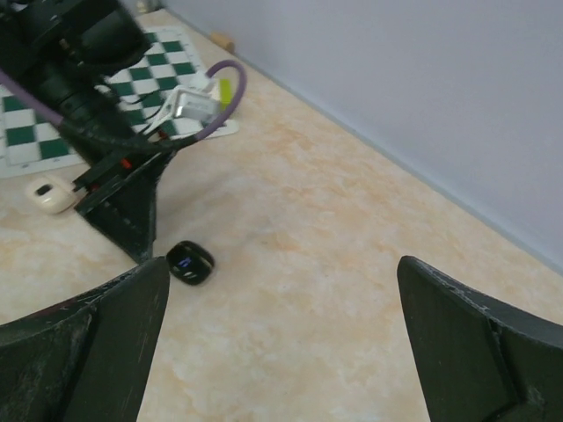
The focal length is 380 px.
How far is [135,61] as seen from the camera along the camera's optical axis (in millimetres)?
342

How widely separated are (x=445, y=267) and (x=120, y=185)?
1.331 ft

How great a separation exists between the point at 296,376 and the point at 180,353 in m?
0.12

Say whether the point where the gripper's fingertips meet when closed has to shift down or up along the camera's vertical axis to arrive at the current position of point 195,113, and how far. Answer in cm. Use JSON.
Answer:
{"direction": "up", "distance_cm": 11.4}

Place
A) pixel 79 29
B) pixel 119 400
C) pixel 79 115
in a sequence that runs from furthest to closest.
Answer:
pixel 79 115, pixel 79 29, pixel 119 400

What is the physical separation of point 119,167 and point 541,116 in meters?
0.49

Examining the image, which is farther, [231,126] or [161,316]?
[231,126]

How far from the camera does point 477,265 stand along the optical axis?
50.8cm

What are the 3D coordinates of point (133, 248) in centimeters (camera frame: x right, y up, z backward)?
(-13.8, -3.5, -36.0)

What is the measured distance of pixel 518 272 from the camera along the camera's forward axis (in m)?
0.51

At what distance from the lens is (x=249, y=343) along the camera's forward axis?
0.40 m

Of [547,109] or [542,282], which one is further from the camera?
[542,282]

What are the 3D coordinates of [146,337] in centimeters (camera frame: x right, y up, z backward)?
(-4.4, -4.1, -12.4)

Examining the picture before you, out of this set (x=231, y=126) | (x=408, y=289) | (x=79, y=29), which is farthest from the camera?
(x=231, y=126)

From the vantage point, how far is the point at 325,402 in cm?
37.6

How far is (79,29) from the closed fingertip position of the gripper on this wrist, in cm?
27.6

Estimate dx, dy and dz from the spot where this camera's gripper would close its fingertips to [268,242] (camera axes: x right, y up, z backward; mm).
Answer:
(-17, -18, -335)

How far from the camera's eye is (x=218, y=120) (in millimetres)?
367

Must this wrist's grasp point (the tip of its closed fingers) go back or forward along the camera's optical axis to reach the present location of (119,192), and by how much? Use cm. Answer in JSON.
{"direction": "forward", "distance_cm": 19.1}

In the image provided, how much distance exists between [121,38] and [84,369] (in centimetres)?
30.7

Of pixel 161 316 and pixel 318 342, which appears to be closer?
pixel 161 316

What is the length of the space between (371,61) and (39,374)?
23.69 inches

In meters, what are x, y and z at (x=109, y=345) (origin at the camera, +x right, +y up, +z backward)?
(-0.045, -0.035, -0.100)

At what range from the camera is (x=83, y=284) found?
16.45 inches

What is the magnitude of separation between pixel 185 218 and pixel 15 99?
0.34m

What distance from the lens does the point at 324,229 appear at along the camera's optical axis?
1.667ft

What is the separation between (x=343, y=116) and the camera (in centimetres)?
67.8
